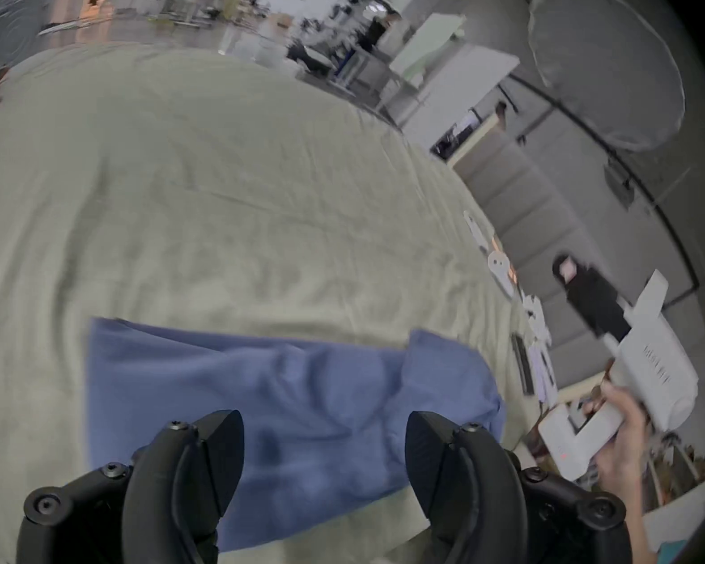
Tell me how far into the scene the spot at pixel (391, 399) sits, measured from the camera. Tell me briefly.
Somewhere near 22.0 cm.
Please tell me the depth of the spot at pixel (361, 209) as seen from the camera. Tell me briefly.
About 40.4 cm from the camera.
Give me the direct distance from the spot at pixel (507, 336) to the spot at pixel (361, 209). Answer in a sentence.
That's roughly 45.5 cm.
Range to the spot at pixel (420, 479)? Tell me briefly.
8.5 cm, roughly.
